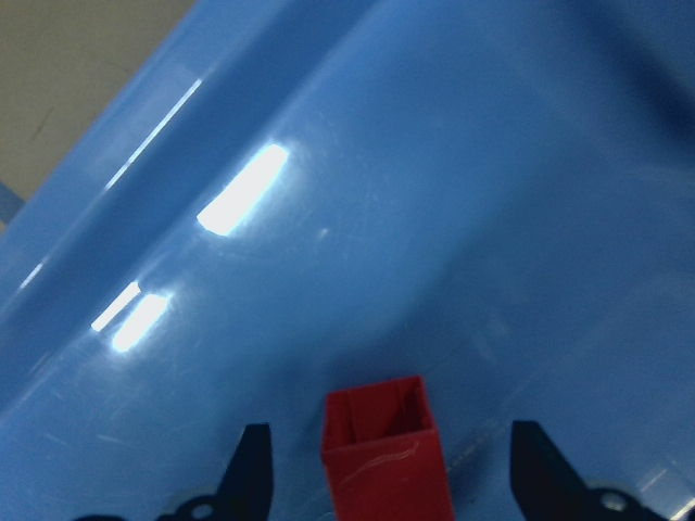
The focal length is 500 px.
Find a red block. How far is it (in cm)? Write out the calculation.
Location: (382, 458)
Opposite edges: (326, 469), (440, 446)
Size in pixels = √((440 − 326)² + (469 − 446)²) = 116 px
Actual size ≈ 2.9 cm
Distance = focal length × actual size / size in pixels = 500 × 2.9 / 116 = 12.5 cm
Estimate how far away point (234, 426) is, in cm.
16.4
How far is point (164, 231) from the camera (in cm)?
14.7
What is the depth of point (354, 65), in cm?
13.7
